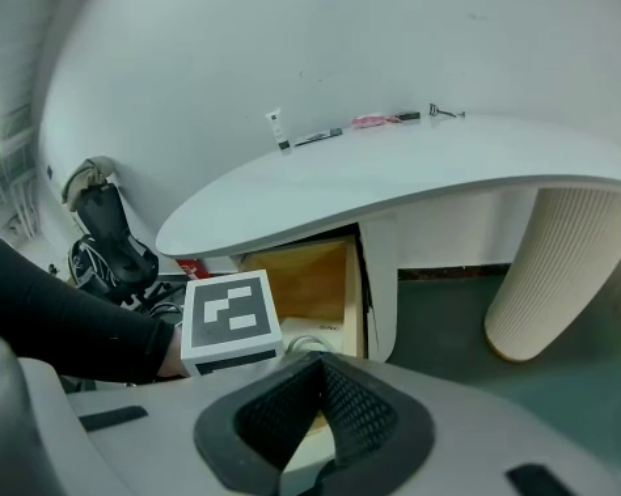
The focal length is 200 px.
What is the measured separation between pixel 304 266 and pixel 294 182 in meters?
0.183

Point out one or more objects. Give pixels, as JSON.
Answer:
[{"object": "ribbed cream pedestal", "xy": [554, 268]}]

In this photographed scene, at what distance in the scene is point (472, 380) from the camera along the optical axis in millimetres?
499

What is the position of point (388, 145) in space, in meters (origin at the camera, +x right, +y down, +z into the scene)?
(0.126, -0.169, 0.293)

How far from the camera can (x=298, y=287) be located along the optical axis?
0.428 meters

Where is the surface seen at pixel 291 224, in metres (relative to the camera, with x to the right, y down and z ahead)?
(-0.016, -0.020, 0.169)

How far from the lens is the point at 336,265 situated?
0.378m

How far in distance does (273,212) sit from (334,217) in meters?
0.072

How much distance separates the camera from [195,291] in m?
0.144

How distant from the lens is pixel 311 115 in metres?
0.591

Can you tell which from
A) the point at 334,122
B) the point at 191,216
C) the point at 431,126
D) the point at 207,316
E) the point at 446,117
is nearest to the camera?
the point at 207,316

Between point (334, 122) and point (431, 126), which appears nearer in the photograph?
point (431, 126)

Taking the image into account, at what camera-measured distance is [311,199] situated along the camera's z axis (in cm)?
19.7

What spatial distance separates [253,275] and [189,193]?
39.73 inches

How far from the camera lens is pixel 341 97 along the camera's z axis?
53.2cm

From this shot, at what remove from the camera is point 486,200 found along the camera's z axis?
59.2 cm

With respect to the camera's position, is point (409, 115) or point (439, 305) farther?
point (439, 305)

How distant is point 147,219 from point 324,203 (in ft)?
5.028
